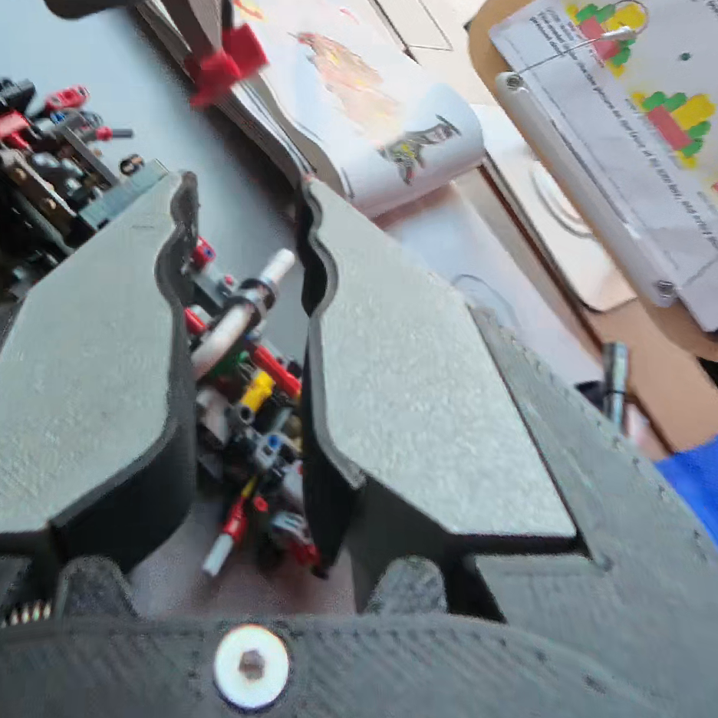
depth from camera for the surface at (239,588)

I'd say 25.7 cm.

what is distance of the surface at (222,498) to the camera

About 26.4 cm from the camera.

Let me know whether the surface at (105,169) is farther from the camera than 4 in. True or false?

True.

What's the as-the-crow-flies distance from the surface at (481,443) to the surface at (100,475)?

Just about 4.5 cm.

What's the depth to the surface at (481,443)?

The depth is 8.1 cm.

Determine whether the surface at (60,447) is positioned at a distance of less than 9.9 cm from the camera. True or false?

True.

